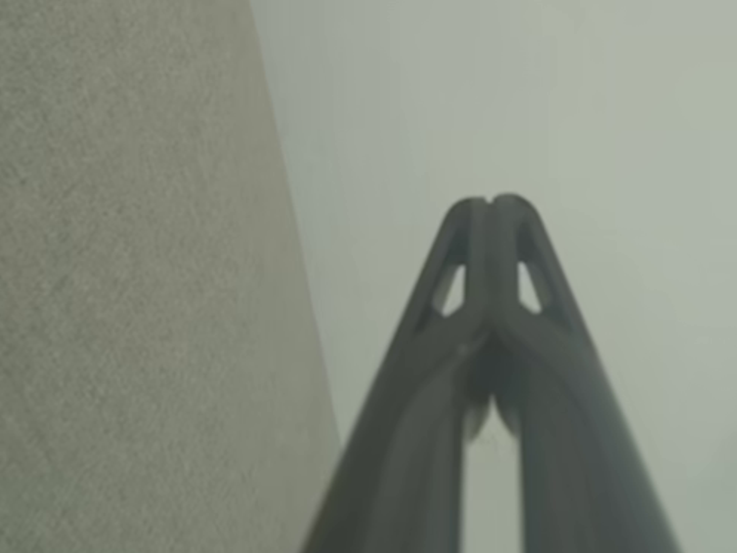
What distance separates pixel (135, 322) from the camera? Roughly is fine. 28 cm
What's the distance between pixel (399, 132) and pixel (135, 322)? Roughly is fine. 41 cm
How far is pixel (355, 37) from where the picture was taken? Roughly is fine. 59 cm
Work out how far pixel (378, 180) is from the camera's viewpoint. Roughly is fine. 69 cm
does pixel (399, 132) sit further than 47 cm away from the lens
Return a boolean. True
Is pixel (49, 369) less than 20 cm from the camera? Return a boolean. False
